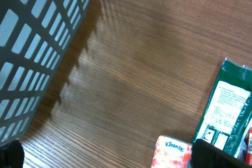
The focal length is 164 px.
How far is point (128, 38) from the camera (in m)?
0.31
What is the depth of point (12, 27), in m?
0.14
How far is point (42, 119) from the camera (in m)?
0.30
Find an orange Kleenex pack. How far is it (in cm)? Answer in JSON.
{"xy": [171, 159], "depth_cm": 26.2}
